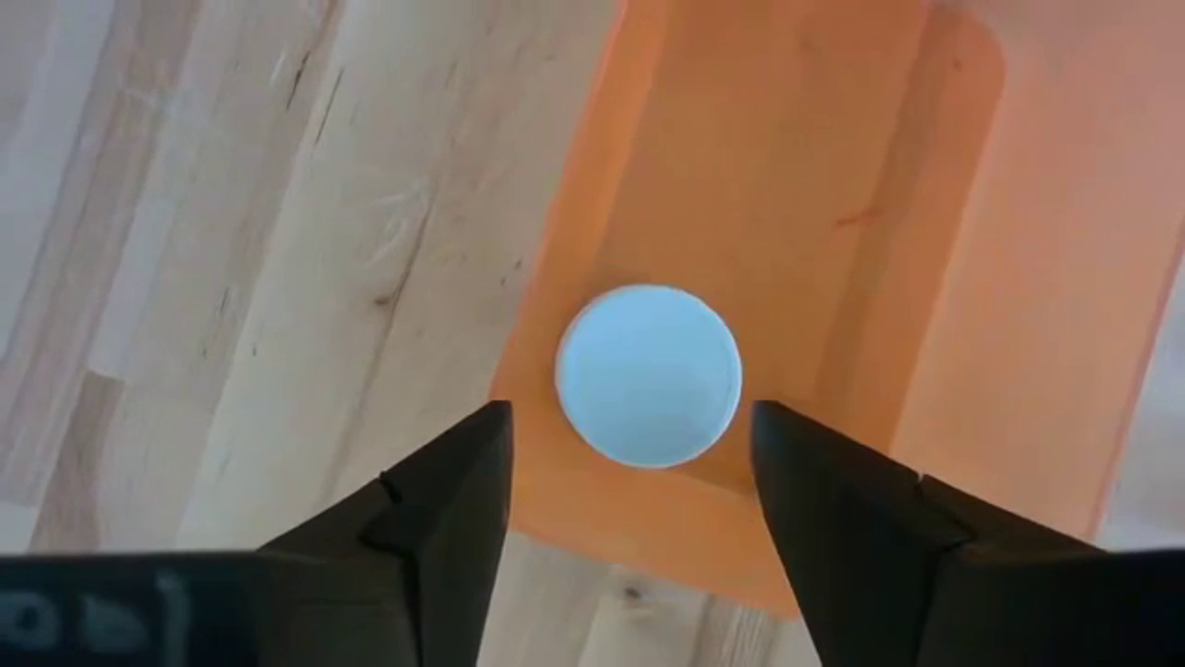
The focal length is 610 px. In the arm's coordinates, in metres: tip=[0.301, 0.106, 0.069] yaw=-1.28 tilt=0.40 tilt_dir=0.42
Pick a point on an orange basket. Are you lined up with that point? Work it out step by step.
Orange basket: at (815, 204)
Going straight down, the gripper lands at: (644, 428)
Error right in the picture ≈ 0.057 m
Error up in the picture ≈ 0.062 m
Picture right, in the arm's axes = (cos(yaw), sin(yaw)) = (cos(-1.28), sin(-1.28)) = (0.287, -0.958)
Picture up, in the arm's axes = (-sin(yaw), cos(yaw)) = (0.958, 0.287)
Move = error right × picture right + error up × picture up = 0.057 × (0.287, -0.958) + 0.062 × (0.958, 0.287) = (0.076, -0.037) m
Goal = tip + move = (0.301, 0.106) + (0.076, -0.037) = (0.377, 0.069) m
Length of the move = √(0.076² + (-0.037)²) = 0.085 m
Lined up (within 0.02 m)? 0.085 ≥ 0.02, so no
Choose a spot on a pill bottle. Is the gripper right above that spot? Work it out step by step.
Pill bottle: at (648, 375)
Going straight down, the gripper lands at: (644, 428)
Error right in the picture ≈ 0.001 m
Error up in the picture ≈ 0.011 m
Picture right, in the arm's axes = (cos(yaw), sin(yaw)) = (cos(-1.28), sin(-1.28)) = (0.287, -0.958)
Picture up, in the arm's axes = (-sin(yaw), cos(yaw)) = (0.958, 0.287)
Move = error right × picture right + error up × picture up = 0.001 × (0.287, -0.958) + 0.011 × (0.958, 0.287) = (0.011, 0.002) m
Goal = tip + move = (0.301, 0.106) + (0.011, 0.002) = (0.312, 0.108) m
Length of the move = √(0.011² + 0.002²) = 0.011 m
Lined up (within 0.02 m)? 0.011 < 0.02, so yes
